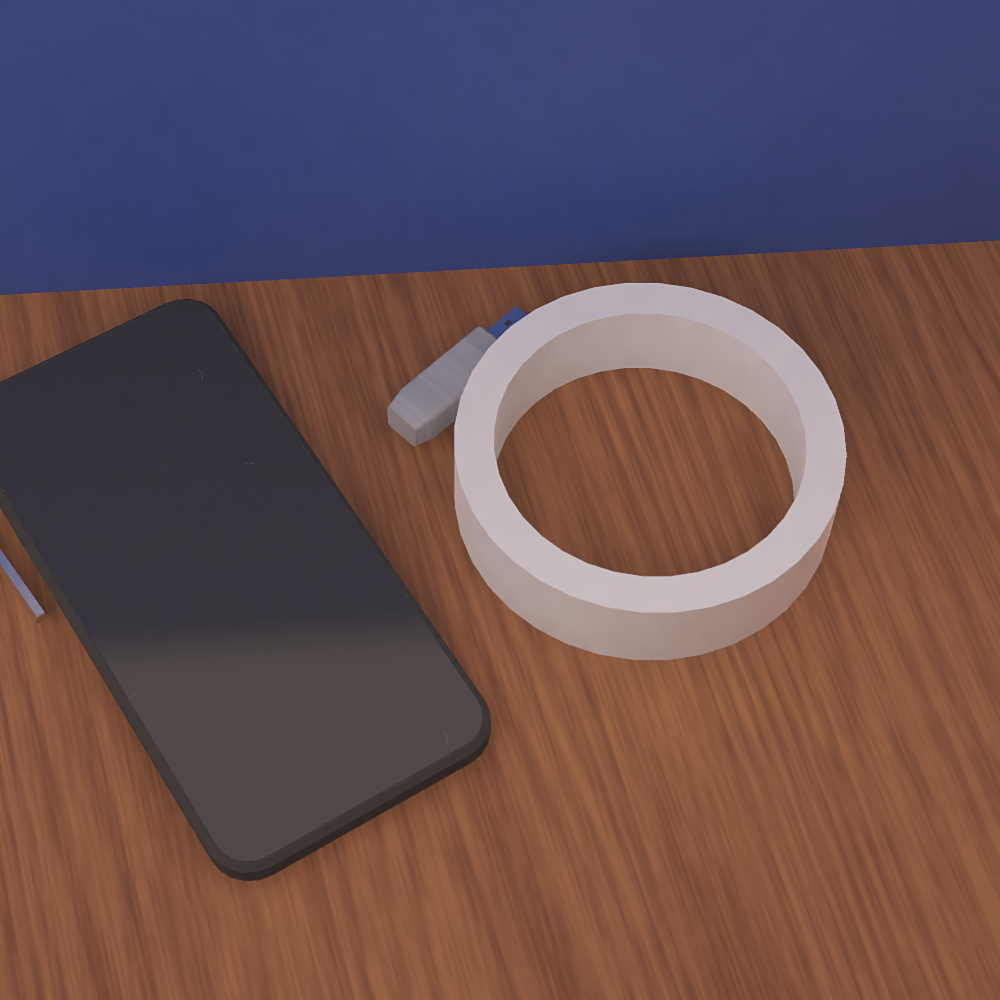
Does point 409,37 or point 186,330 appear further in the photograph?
point 186,330

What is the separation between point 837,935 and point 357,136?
223 mm

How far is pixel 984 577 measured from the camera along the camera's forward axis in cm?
56.2

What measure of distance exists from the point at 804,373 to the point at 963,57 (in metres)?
0.085

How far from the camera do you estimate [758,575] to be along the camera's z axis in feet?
1.753

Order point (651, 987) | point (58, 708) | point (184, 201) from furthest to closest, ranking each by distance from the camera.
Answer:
1. point (184, 201)
2. point (58, 708)
3. point (651, 987)

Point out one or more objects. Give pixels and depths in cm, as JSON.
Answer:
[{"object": "plug", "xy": [443, 385], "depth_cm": 57.7}]

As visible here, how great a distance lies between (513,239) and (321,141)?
0.065m

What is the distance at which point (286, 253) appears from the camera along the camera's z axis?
1.960 feet

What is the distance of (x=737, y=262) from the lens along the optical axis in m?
0.612

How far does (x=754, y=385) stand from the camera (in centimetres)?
57.8

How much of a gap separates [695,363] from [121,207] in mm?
151

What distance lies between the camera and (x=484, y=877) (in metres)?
0.520

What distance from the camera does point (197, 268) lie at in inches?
23.62

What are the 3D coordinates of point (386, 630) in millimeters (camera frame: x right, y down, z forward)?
(-27, 31, 543)

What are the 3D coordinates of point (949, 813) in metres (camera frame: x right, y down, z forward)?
(0.104, 0.073, 0.530)

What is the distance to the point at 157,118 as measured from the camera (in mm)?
549

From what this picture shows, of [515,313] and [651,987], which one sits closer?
[651,987]
